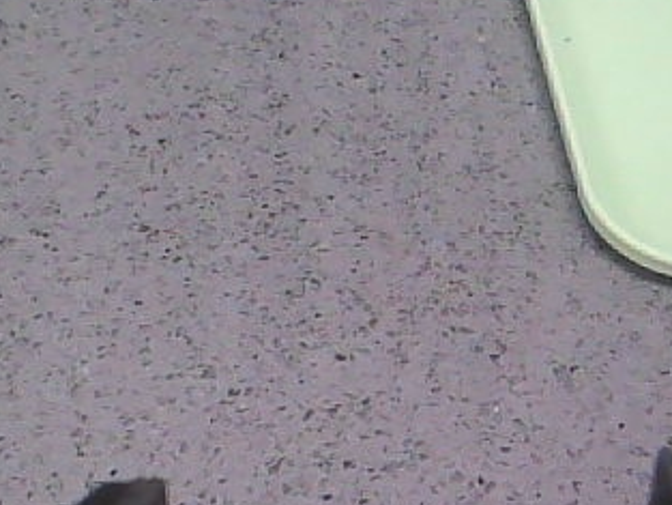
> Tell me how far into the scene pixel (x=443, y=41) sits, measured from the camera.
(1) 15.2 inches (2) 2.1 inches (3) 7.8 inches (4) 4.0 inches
(1) 15.2 inches
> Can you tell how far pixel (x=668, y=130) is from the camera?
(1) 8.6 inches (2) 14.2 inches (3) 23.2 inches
(2) 14.2 inches
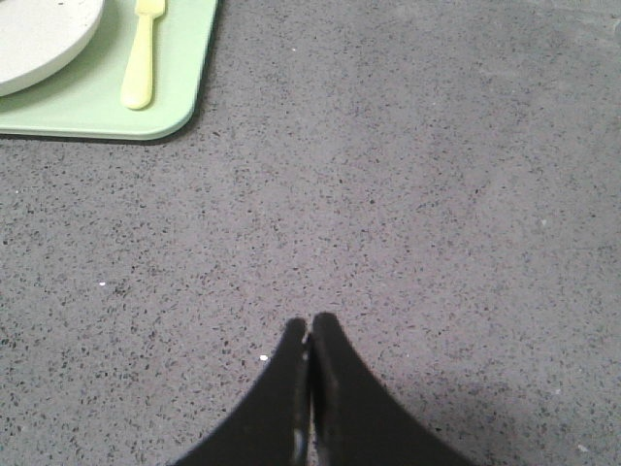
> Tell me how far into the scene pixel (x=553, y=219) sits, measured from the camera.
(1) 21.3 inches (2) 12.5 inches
(2) 12.5 inches
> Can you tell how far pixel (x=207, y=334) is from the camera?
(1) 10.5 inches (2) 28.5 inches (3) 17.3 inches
(1) 10.5 inches
